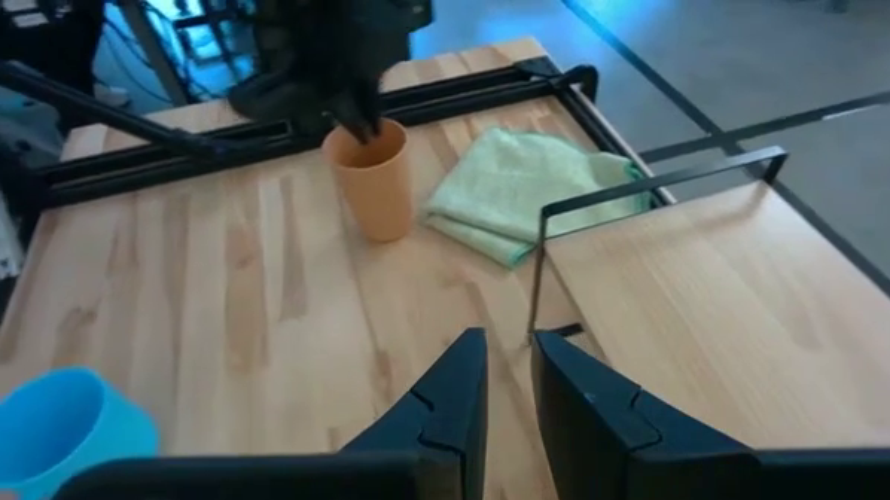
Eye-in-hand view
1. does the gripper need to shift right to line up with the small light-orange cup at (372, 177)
no
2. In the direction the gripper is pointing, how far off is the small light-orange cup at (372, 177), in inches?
15.1 in
